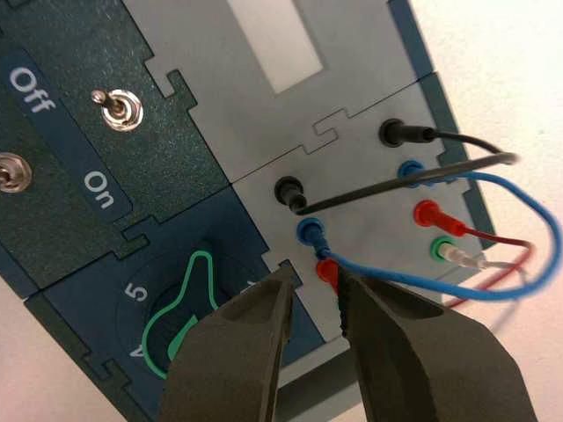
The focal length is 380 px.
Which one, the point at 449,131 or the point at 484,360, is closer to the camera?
the point at 484,360

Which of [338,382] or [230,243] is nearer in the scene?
[230,243]

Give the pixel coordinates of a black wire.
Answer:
[455,167]

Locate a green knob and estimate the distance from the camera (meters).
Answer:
(179, 308), 0.159 meters

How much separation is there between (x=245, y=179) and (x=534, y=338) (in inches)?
12.14

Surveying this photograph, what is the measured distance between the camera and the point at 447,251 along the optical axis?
0.603 feet

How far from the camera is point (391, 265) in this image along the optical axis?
0.620 ft

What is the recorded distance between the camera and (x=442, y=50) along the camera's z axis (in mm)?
251

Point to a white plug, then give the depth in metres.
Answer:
(461, 257), 0.181 metres

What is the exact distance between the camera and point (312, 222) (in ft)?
0.581

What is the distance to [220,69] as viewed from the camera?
157 millimetres

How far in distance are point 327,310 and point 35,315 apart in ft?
0.447

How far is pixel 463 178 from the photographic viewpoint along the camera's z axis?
183mm

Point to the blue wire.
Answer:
(557, 249)

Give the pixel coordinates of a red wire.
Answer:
(486, 236)

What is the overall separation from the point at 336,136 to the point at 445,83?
0.136 metres

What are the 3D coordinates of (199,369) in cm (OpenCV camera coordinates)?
(-1.5, 3.0, 7.1)

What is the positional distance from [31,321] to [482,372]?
0.287 metres

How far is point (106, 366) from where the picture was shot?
182 mm

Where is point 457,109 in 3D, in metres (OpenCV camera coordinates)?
(0.126, -0.073, 0.262)

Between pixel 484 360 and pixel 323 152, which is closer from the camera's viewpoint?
pixel 484 360

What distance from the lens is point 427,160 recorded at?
0.178 meters

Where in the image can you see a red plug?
(327, 272)
